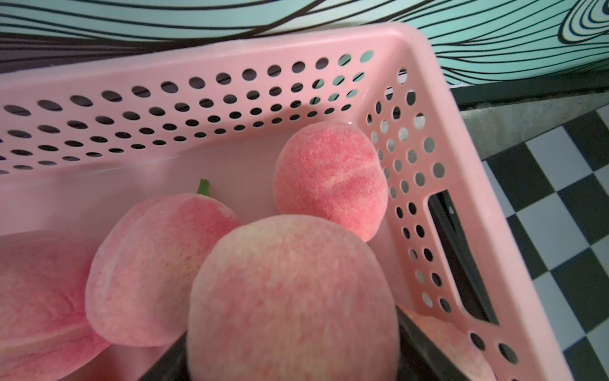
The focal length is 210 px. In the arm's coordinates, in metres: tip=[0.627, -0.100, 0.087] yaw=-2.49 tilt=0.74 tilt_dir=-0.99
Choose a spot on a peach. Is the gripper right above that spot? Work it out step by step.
Peach: at (292, 314)
Going straight down, the gripper lands at: (300, 315)
Gap right in the image ≈ -0.005 m
Gap up in the image ≈ 0.009 m
Image right, in the arm's axes = (cos(yaw), sin(yaw)) = (cos(-2.49), sin(-2.49)) = (-0.795, -0.606)
Image up, in the arm's axes = (-sin(yaw), cos(yaw)) = (0.606, -0.795)
Move = gap right · image right + gap up · image up = -0.005 · (-0.795, -0.606) + 0.009 · (0.606, -0.795) = (0.009, -0.004) m
Target = tip + move = (0.627, -0.100) + (0.009, -0.004) = (0.636, -0.104) m
Distance to move = √(0.009² + (-0.004)²) = 0.010 m
Lined up (within 0.02 m)? 0.010 < 0.02, so yes
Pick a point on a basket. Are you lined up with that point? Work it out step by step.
Basket: at (115, 132)
Going straight down, the gripper lands at: (300, 315)
Gap right in the image ≈ -0.116 m
Gap up in the image ≈ 0.096 m
Image right, in the arm's axes = (cos(yaw), sin(yaw)) = (cos(-2.49), sin(-2.49)) = (-0.795, -0.606)
Image up, in the arm's axes = (-sin(yaw), cos(yaw)) = (0.606, -0.795)
Move = gap right · image right + gap up · image up = -0.116 · (-0.795, -0.606) + 0.096 · (0.606, -0.795) = (0.150, -0.006) m
Target = tip + move = (0.627, -0.100) + (0.150, -0.006) = (0.777, -0.106) m
Distance to move = √(0.150² + (-0.006)²) = 0.150 m
Lined up (within 0.02 m)? 0.150 ≥ 0.02, so no
